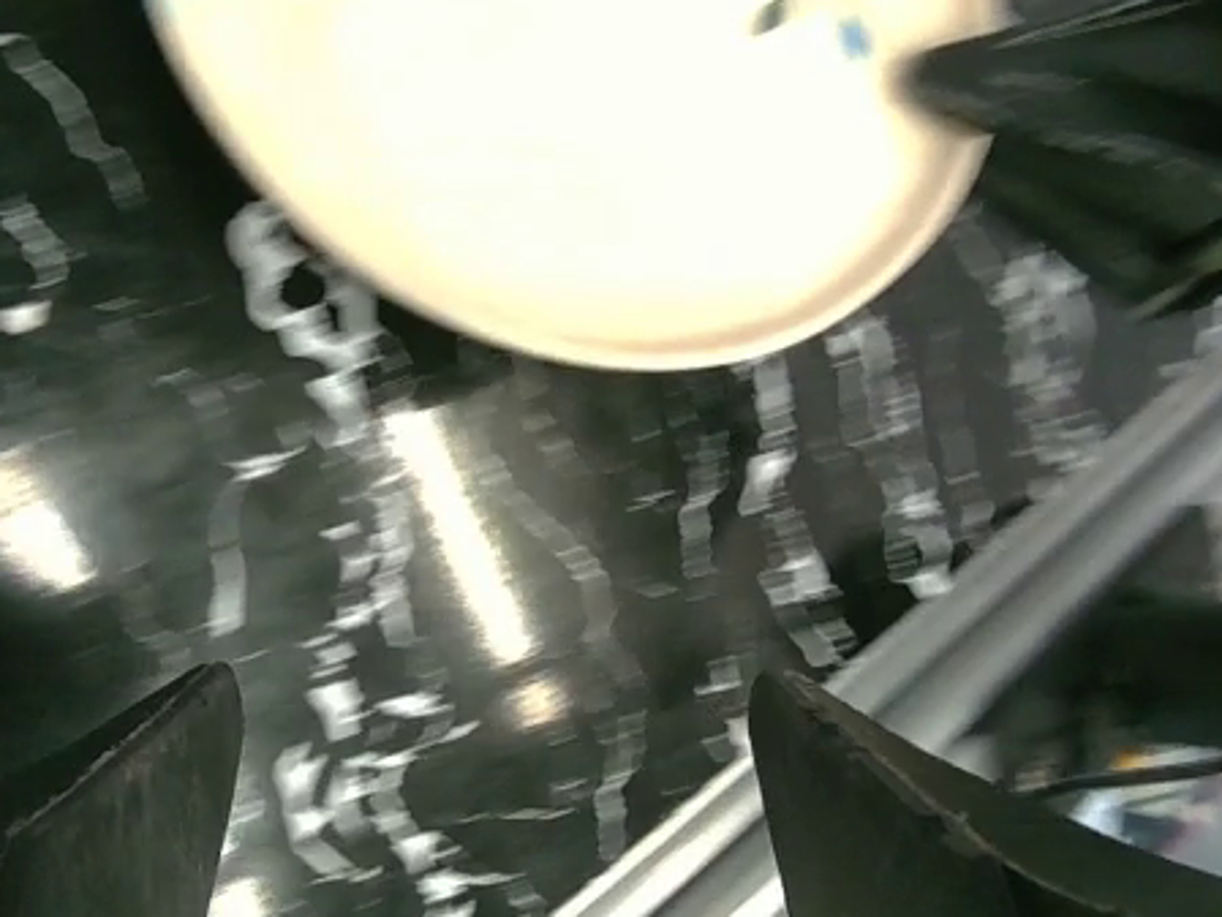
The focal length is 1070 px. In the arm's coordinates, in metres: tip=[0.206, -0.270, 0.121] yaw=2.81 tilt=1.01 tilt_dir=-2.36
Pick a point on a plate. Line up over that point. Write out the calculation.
Plate: pixel (605, 129)
Where the gripper would land: (220, 641)
Gap right in the image ≈ 0.069 m
Gap up in the image ≈ 0.117 m
Image right, in the arm's axes = (cos(yaw), sin(yaw)) = (cos(2.81), sin(2.81)) = (-0.946, 0.326)
Image up, in the arm's axes = (-sin(yaw), cos(yaw)) = (-0.326, -0.946)
Move = gap right × image right + gap up × image up = 0.069 × (-0.946, 0.326) + 0.117 × (-0.326, -0.946) = (-0.103, -0.088) m
Goal = tip + move = (0.206, -0.270) + (-0.103, -0.088) = (0.103, -0.358) m
Length of the move = √((-0.103)² + (-0.088)²) = 0.135 m
Lined up already (within 0.02 m)? 0.135 ≥ 0.02, so no
